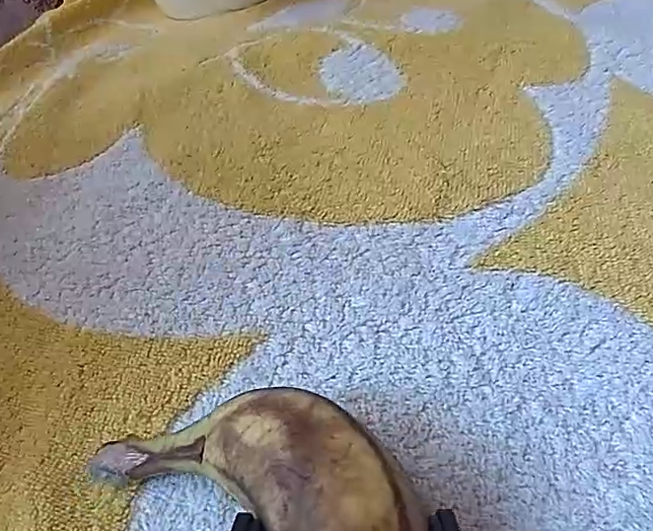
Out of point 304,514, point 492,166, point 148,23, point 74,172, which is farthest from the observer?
point 148,23

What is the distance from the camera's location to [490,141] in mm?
227

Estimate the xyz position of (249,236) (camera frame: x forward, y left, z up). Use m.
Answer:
(0.212, 0.027, 0.011)

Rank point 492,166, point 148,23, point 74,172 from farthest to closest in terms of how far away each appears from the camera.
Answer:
point 148,23 > point 74,172 > point 492,166

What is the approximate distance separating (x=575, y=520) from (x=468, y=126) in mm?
165

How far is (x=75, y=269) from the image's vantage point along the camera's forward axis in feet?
0.726

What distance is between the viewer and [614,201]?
7.49 inches

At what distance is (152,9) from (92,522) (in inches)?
18.14

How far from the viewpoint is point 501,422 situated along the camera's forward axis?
0.139 meters

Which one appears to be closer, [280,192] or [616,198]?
[616,198]

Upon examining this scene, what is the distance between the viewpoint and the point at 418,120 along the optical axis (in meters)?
0.247

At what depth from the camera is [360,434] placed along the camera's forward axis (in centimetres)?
11.5

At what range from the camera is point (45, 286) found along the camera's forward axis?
0.720 feet

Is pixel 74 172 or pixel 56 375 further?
pixel 74 172

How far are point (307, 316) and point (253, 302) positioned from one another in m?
0.020

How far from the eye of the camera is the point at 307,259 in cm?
19.8

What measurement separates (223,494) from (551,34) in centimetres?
27.1

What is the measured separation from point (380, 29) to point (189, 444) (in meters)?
0.249

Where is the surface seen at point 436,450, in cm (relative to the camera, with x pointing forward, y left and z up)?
(13.8, -2.6, -4.4)

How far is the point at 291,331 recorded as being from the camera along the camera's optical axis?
17.5cm

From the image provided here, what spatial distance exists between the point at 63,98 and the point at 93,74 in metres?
0.032

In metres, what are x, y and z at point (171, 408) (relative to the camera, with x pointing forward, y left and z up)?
(0.163, 0.044, -0.039)

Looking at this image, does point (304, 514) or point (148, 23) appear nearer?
point (304, 514)
